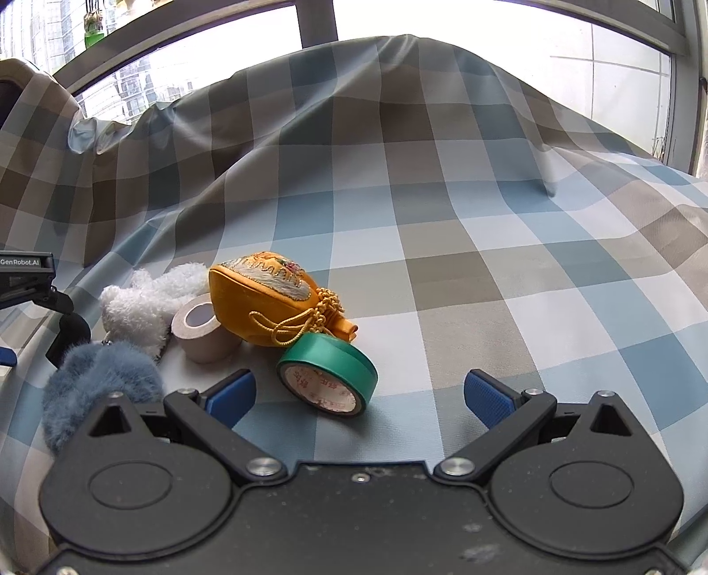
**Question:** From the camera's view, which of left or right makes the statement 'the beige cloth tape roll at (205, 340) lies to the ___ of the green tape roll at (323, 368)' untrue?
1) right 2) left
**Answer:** 1)

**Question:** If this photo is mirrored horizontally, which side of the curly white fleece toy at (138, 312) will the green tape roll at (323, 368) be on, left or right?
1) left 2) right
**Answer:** 1)

